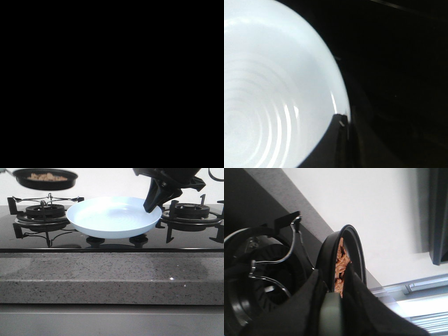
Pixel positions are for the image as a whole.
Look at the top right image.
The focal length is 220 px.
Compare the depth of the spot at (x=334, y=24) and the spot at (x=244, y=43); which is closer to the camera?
spot at (x=244, y=43)
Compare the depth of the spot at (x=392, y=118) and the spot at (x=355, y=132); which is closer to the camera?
spot at (x=355, y=132)
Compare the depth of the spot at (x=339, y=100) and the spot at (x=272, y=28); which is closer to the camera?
spot at (x=339, y=100)
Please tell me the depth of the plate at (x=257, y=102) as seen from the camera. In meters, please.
0.158
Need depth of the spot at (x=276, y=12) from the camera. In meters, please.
0.149
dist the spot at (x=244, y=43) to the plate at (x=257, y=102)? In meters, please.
0.045
